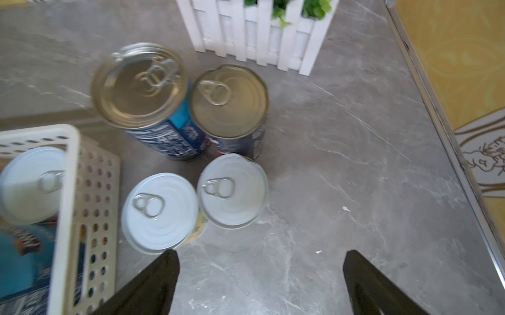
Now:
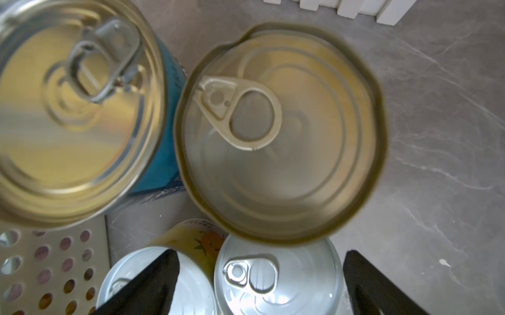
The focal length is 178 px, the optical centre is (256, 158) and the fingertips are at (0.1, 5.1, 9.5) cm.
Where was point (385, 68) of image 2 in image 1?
[305, 97]
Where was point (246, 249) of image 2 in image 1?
[216, 174]
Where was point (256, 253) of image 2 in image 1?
[222, 177]
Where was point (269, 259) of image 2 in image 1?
[229, 179]
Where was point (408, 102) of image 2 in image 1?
[318, 115]
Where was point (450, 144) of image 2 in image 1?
[343, 138]
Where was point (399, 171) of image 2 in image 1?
[315, 153]
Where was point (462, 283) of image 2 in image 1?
[357, 222]
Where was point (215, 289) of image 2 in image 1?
[198, 197]
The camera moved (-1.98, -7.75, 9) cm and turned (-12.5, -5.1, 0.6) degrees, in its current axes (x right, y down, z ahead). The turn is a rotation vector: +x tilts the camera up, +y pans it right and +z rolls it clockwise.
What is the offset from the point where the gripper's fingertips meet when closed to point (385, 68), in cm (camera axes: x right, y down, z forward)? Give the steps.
Same point in image 1: (305, 97)
Lens distortion: small
Corrected for the turn = (305, 97) rotated by (12.5, 5.1, -0.6) degrees = (328, 46)
Disparity in x = 328 - 385 = -57 px
Pixels from centre = 328 - 256 = 72 px
Depth = (focal length * move right - pixels from centre * move ahead) / disparity = (178 * (-1.98) - 72 * 9) / (-57) = (-352.44 - 648) / (-57) = -1000.44 / (-57) = 17.6 cm
Right of the camera ~ 12.8 cm
Down from the camera ~ -8.3 cm
Offset = (right, down, depth) - fingertips = (12.8, -8.3, 17.6) - (0.1, 5.1, 9.5) = (12.7, -13.4, 8.1) cm
Between the fingers? no
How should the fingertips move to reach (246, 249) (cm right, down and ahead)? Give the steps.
Same point in image 1: (216, 174)
Lens distortion: small
Corrected for the turn = (216, 174) rotated by (12.5, 5.1, -0.6) degrees = (232, 135)
Disparity in y = 135 - 249 = -114 px
Pixels from centre = 135 - 158 = -23 px
Depth = (focal length * move down - pixels from centre * move ahead) / disparity = (178 * (-7.75) - (-23) * 9) / (-114) = (-1379.5 - (-207)) / (-114) = -1172.5 / (-114) = 10.3 cm
Right of the camera ~ -0.6 cm
Down from the camera ~ 4.9 cm
Offset = (right, down, depth) - fingertips = (-0.6, 4.9, 10.3) - (0.1, 5.1, 9.5) = (-0.7, -0.2, 0.8) cm
Between the fingers? maybe
